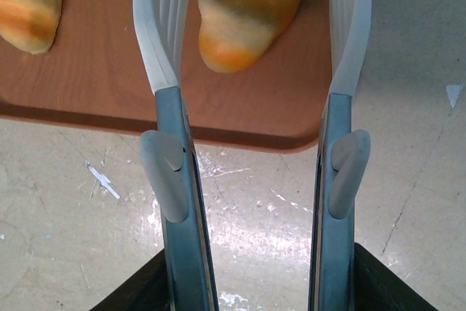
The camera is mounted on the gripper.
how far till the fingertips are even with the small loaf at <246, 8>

About 107 mm

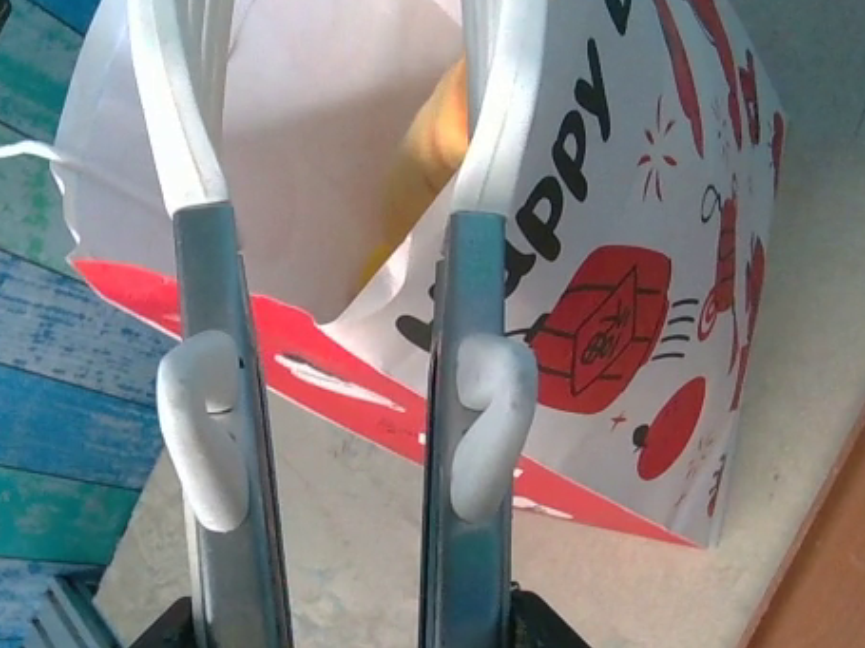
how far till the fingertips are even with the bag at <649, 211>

About 158 mm

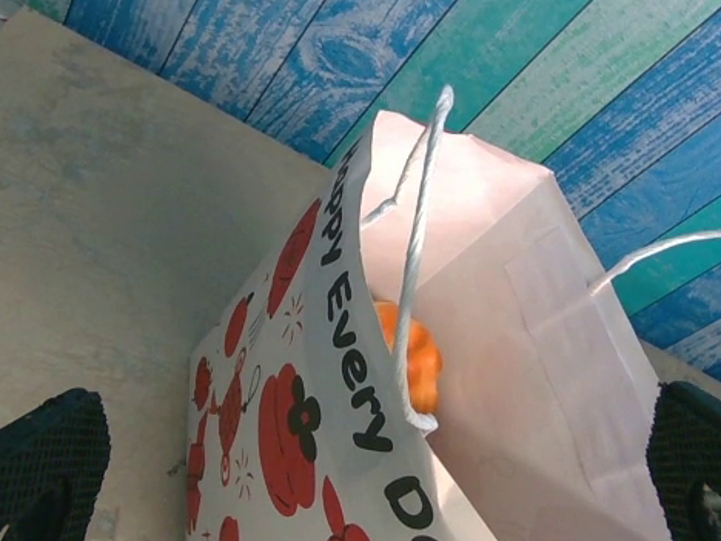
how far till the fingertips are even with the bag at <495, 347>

About 194 mm

